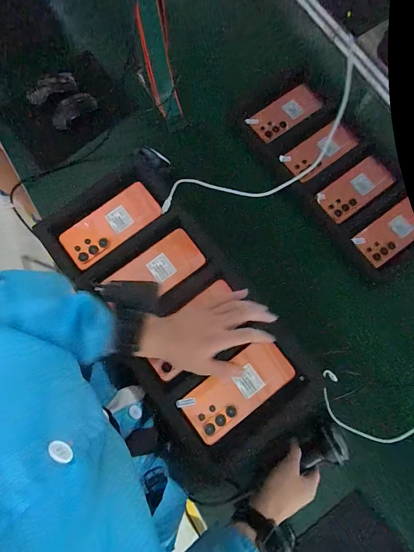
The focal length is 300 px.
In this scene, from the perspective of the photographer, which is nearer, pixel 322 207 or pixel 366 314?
pixel 366 314

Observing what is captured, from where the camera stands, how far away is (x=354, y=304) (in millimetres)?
567

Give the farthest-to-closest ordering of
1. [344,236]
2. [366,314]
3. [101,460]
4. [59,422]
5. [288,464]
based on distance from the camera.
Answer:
[344,236] → [366,314] → [288,464] → [101,460] → [59,422]

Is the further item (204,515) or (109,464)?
(204,515)

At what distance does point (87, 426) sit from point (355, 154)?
2.288 ft

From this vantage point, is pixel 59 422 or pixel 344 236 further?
pixel 344 236

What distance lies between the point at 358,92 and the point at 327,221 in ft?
0.910

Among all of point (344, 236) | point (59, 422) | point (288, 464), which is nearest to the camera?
point (59, 422)

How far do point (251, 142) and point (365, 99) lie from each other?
24.5 cm

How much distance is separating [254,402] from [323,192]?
0.433m

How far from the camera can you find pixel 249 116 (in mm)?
663

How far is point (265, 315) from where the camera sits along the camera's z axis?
1.366ft

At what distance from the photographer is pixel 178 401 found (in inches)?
17.87

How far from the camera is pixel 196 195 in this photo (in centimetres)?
50.0

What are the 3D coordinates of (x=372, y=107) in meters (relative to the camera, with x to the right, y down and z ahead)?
(0.349, -0.356, 0.644)

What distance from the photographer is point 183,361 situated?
1.306 feet

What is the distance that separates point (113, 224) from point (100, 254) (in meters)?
0.055

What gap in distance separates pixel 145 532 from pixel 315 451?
304 mm

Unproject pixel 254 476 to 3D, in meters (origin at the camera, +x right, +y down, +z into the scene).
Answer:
(0.077, 0.320, 0.486)

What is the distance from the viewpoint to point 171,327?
0.400 metres

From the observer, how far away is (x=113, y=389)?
0.445 meters

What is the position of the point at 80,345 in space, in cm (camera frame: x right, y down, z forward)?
(-13.8, 7.6, 33.3)

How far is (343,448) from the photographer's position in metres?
0.474
